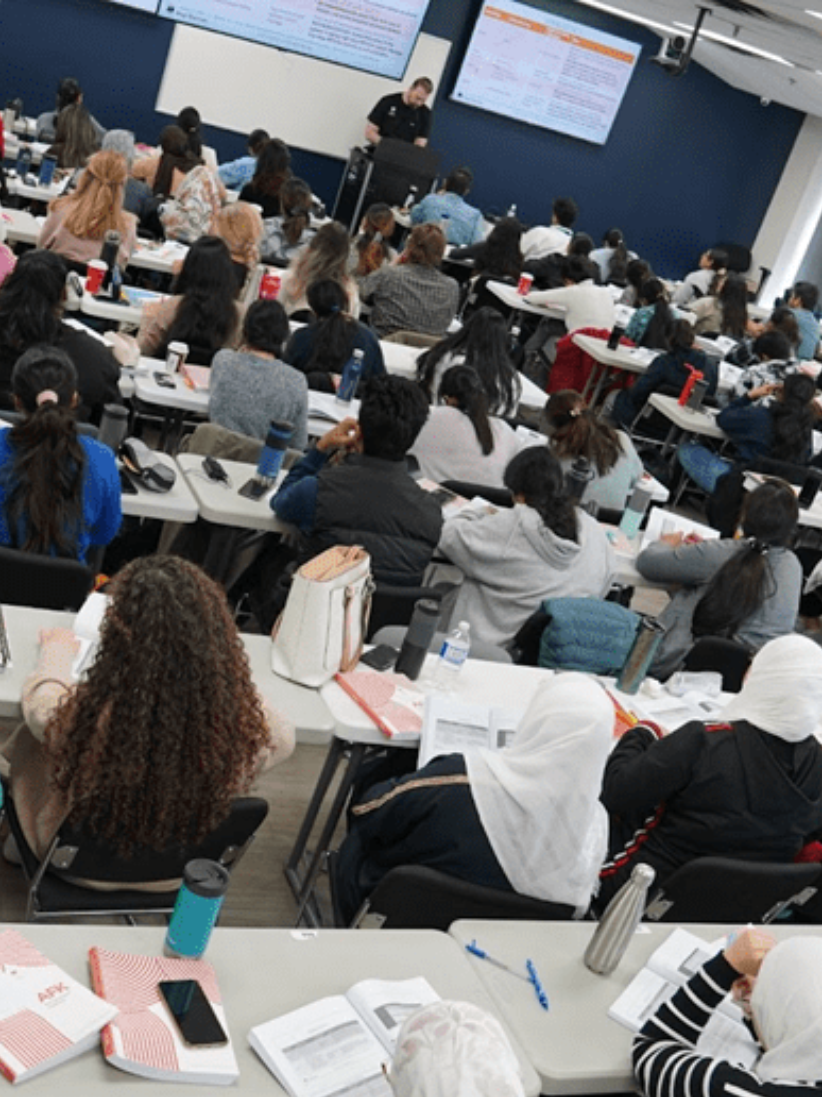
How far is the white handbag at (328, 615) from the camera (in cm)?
396.9
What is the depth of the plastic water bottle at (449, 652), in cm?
430.5
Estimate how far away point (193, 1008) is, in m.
2.545
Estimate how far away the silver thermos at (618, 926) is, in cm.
305.9
